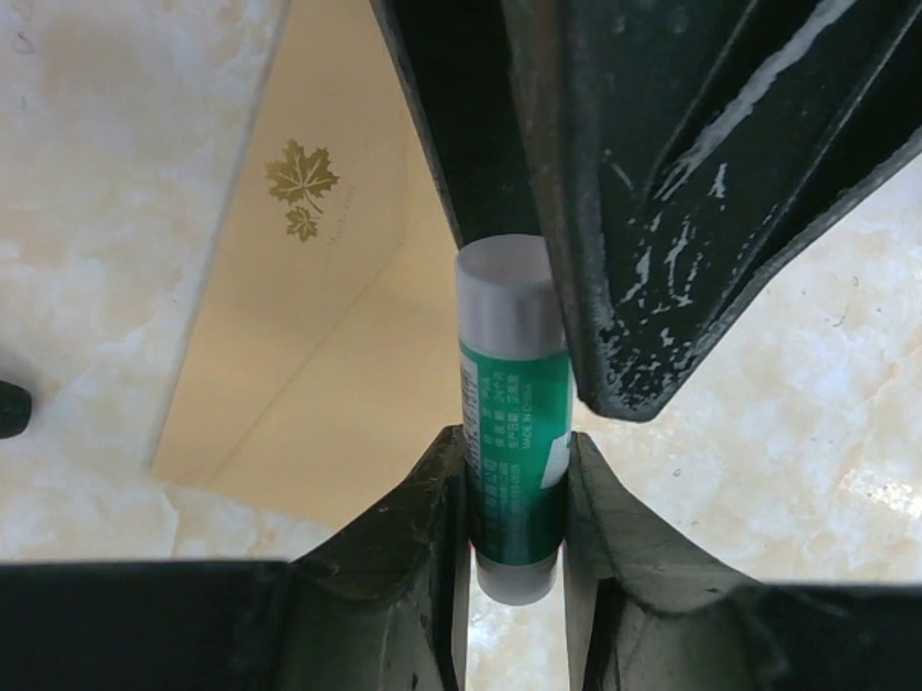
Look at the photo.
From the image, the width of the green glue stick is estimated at 2 cm.
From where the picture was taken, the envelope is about 24 cm away.
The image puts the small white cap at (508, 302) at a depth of 9 cm.
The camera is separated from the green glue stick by 10 cm.
